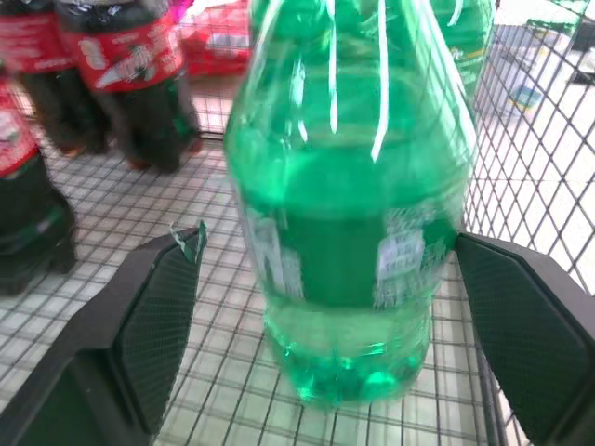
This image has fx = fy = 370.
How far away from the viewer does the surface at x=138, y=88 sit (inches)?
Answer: 9.1 in.
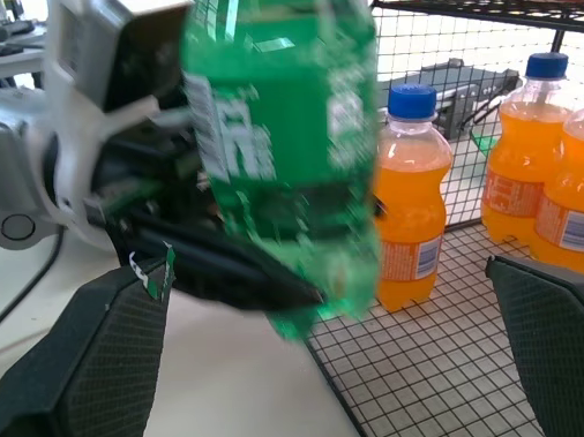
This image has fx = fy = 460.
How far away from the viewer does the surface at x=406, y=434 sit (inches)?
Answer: 9.9 in.
